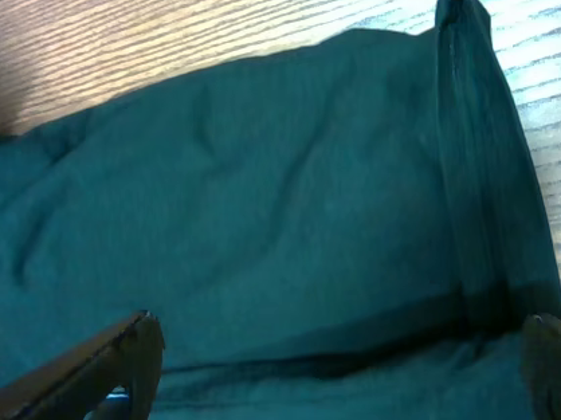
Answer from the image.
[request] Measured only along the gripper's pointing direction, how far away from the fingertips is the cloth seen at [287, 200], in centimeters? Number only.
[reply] 14.3
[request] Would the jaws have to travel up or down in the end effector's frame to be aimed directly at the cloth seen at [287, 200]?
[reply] down
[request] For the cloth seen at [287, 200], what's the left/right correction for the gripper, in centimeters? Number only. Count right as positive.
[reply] -3.0
